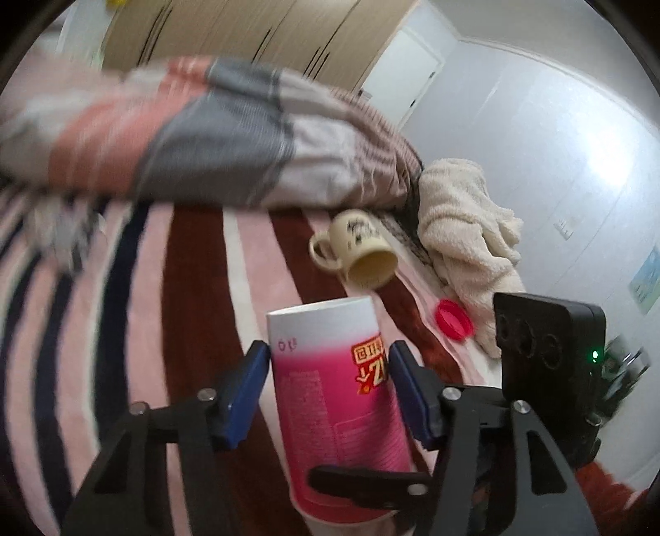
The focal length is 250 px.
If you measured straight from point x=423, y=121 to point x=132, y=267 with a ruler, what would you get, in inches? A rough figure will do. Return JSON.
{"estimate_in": 120}

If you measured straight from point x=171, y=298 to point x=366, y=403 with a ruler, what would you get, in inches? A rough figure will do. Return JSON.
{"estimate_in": 8}

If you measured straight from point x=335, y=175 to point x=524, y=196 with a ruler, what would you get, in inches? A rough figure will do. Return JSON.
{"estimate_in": 76}

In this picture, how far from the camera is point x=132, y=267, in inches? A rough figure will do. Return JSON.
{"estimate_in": 8}

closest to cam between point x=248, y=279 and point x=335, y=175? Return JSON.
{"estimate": "point x=248, y=279"}

